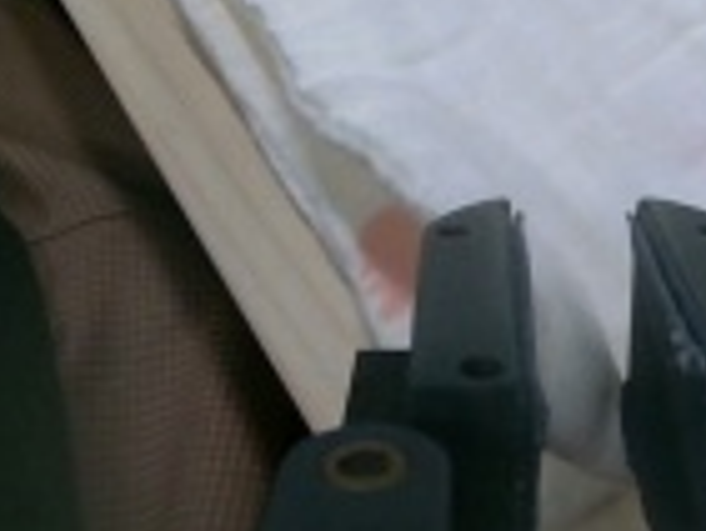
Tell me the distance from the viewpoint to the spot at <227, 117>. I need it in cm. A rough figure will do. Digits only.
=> 17
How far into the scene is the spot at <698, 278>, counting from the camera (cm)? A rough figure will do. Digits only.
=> 8
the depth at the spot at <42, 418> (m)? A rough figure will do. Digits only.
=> 0.23
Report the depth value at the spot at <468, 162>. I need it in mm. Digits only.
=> 141
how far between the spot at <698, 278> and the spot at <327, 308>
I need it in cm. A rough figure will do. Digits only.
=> 7
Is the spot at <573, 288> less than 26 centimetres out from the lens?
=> yes
